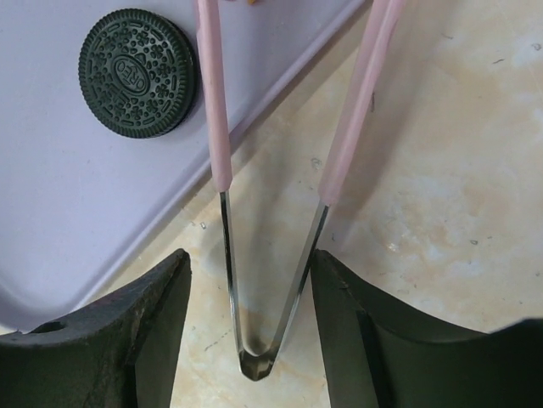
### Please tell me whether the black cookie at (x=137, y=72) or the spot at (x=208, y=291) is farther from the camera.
spot at (x=208, y=291)

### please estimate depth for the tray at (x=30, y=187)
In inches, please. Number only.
6.5

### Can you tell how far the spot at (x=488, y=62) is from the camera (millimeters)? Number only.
130

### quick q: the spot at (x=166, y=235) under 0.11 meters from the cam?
no

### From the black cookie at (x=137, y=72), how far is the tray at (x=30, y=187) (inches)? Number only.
3.2

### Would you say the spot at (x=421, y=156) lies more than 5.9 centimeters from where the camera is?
yes

